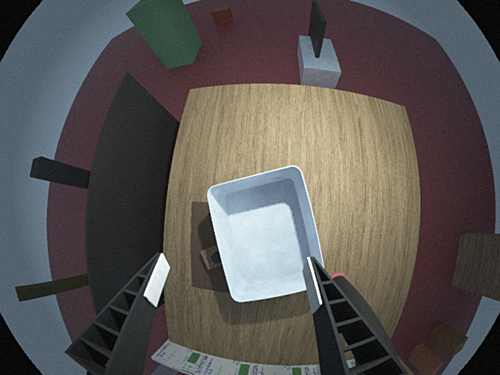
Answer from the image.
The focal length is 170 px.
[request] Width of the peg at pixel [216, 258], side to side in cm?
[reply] 3.7
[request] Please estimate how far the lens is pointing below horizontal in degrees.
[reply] 79
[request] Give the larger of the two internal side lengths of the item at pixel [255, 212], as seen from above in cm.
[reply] 33.1
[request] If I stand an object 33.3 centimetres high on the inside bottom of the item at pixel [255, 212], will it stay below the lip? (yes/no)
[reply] No
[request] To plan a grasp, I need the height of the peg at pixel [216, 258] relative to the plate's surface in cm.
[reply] 2.4
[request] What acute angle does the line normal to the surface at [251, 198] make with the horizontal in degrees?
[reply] 90
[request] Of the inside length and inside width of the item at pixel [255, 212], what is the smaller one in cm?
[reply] 25.7
